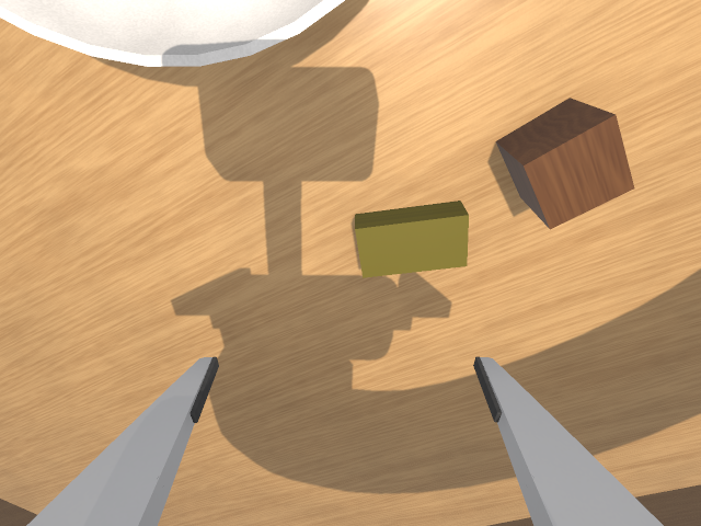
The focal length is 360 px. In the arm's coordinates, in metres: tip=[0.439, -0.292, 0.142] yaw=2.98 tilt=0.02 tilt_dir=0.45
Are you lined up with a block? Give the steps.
Block: pixel (412, 239)
Spot straight below the gripper: (350, 215)
Error right in the picture ≈ 0.031 m
Error up in the picture ≈ -0.004 m
Picture right, in the arm's axes = (cos(yaw), sin(yaw)) = (cos(2.98), sin(2.98)) = (-0.987, 0.161)
Picture up, in the arm's axes = (-sin(yaw), cos(yaw)) = (-0.161, -0.987)
Move = error right * picture right + error up * picture up = 0.031 * (-0.987, 0.161) + (-0.004) * (-0.161, -0.987) = (-0.030, 0.009) m
Goal = tip + move = (0.439, -0.292) + (-0.030, 0.009) = (0.409, -0.283) m
Length of the move = sqrt((-0.030)^2 + 0.009^2) = 0.031 m
Lined up (within 0.02 m)? 0.031 >= 0.02, so no
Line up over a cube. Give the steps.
Cube: pixel (567, 161)
Spot straight below the gripper: (350, 215)
Error right in the picture ≈ 0.083 m
Error up in the picture ≈ 0.042 m
Picture right, in the arm's axes = (cos(yaw), sin(yaw)) = (cos(2.98), sin(2.98)) = (-0.987, 0.161)
Picture up, in the arm's axes = (-sin(yaw), cos(yaw)) = (-0.161, -0.987)
Move = error right * picture right + error up * picture up = 0.083 * (-0.987, 0.161) + 0.042 * (-0.161, -0.987) = (-0.089, -0.028) m
Goal = tip + move = (0.439, -0.292) + (-0.089, -0.028) = (0.350, -0.320) m
Length of the move = sqrt((-0.089)^2 + (-0.028)^2) = 0.093 m
Lined up to begin with (within 0.02 m)? 0.093 >= 0.02, so no
